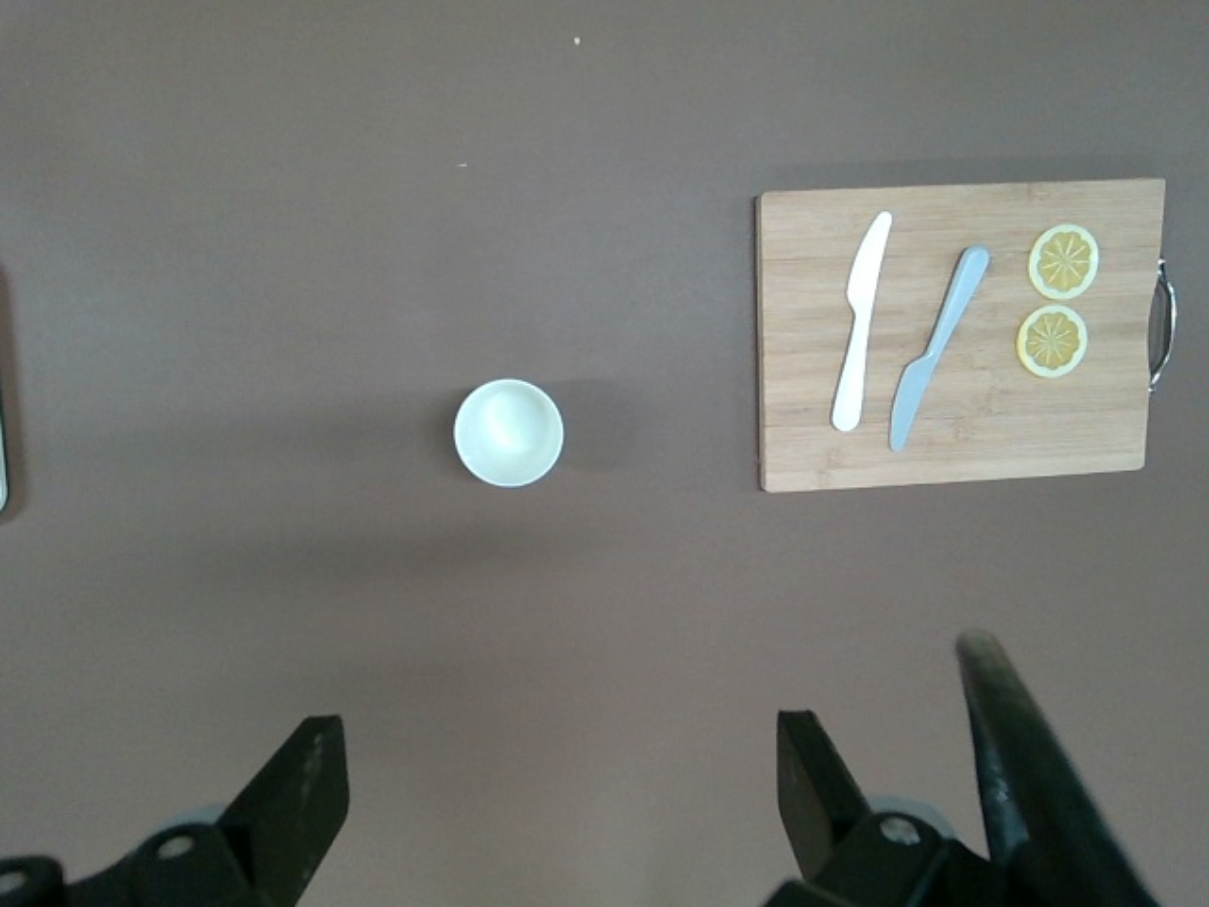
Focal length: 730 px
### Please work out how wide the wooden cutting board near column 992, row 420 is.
32.5 cm

